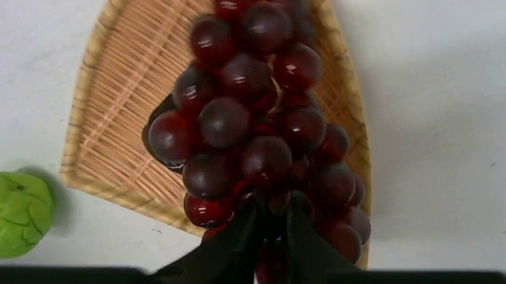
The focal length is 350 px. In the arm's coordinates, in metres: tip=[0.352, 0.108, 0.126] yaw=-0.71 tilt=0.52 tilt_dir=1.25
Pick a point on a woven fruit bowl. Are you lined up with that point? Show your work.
Woven fruit bowl: at (126, 80)
Where the gripper would land: (273, 205)
Offset right in the image ~ -0.127 m
Offset up in the image ~ 0.032 m
Image right, in the arm's axes = (cos(yaw), sin(yaw)) = (cos(-0.71), sin(-0.71)) = (0.758, -0.652)
Image up, in the arm's axes = (-sin(yaw), cos(yaw)) = (0.652, 0.758)
Move = offset right * image right + offset up * image up = -0.127 * (0.758, -0.652) + 0.032 * (0.652, 0.758) = (-0.075, 0.107) m
Goal = tip + move = (0.352, 0.108) + (-0.075, 0.107) = (0.277, 0.215) m
Distance to move = sqrt((-0.075)**2 + 0.107**2) = 0.131 m
Lined up (within 0.02 m)? 0.131 >= 0.02, so no
